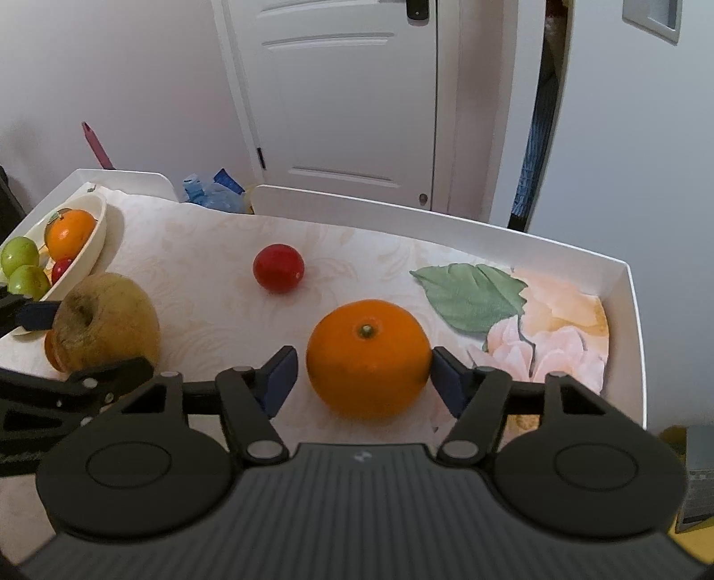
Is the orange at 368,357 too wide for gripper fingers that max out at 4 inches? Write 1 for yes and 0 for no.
0
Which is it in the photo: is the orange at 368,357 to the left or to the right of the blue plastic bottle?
right
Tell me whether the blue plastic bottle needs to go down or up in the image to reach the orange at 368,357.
down
